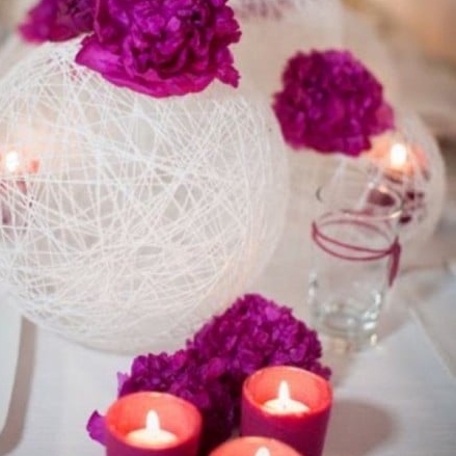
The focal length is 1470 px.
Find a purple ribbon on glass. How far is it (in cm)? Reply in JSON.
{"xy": [357, 249], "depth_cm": 93.6}
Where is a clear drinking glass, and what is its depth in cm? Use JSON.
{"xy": [353, 256], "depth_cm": 94.7}
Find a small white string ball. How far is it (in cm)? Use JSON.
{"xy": [121, 202], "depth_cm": 93.5}
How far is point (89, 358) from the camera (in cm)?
93.1
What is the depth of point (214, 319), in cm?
87.2
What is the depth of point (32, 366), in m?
0.923
